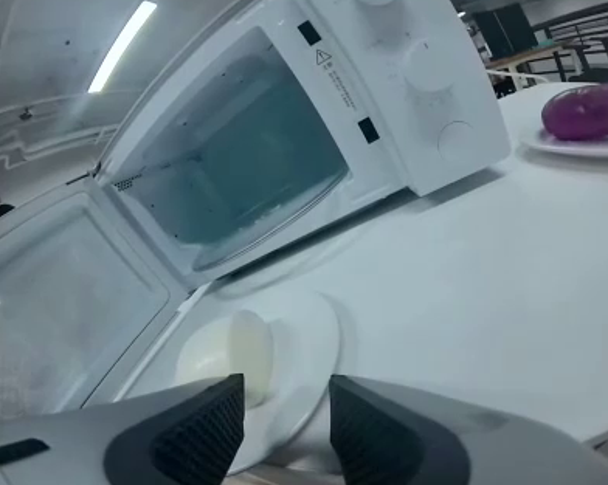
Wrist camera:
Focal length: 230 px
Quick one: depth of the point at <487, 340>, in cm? It's roughly 9.1 centimetres from the lens.
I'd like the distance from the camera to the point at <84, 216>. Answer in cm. Close to 23.0 centimetres.
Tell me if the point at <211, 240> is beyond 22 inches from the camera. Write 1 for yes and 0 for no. 0
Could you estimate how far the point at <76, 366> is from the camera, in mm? Estimated at 165 millimetres.
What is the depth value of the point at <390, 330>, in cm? About 12.7 centimetres from the camera.
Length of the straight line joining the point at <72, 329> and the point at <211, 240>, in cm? They're about 27.1 centimetres apart.
